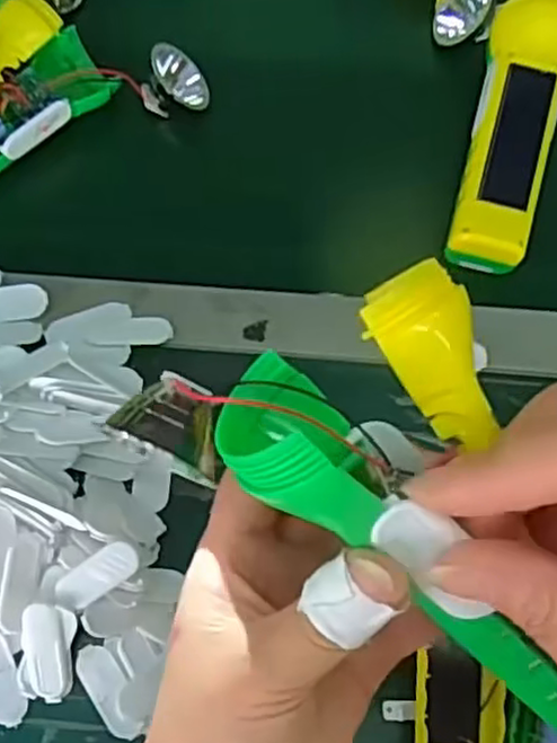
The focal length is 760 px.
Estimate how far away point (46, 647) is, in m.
0.381
